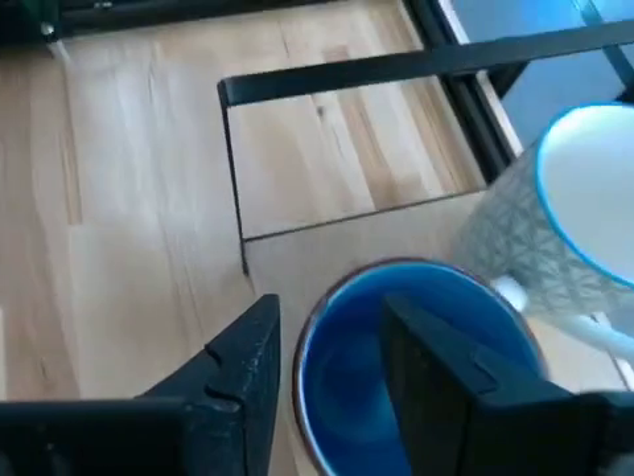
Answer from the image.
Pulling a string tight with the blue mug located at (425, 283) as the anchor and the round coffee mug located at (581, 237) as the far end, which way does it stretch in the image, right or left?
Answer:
Right
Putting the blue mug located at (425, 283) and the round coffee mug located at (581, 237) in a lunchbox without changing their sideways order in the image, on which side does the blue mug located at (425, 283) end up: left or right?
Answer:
Left
